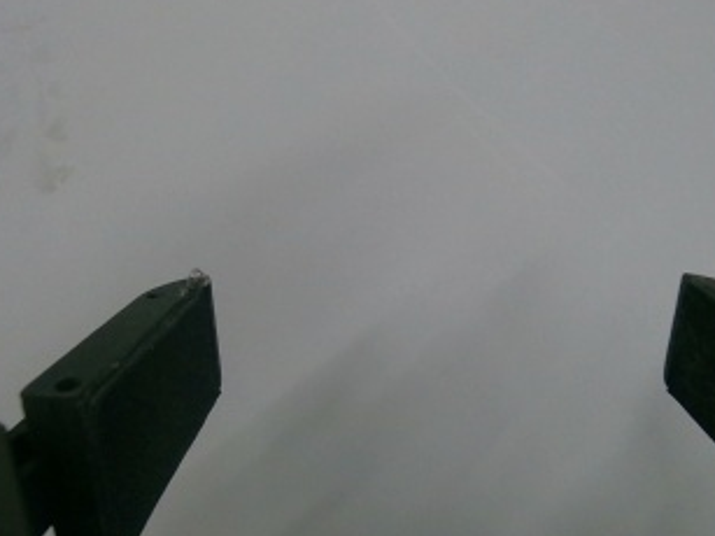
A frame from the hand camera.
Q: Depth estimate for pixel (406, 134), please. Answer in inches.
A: Approx. 6.9 in.
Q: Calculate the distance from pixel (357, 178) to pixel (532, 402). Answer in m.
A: Approx. 0.088 m.
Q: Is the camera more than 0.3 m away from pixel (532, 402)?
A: No.
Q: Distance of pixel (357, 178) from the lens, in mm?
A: Approx. 168 mm.
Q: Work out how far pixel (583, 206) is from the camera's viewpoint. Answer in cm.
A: Approx. 15.4 cm.
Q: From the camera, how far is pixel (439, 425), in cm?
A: Approx. 12.8 cm.
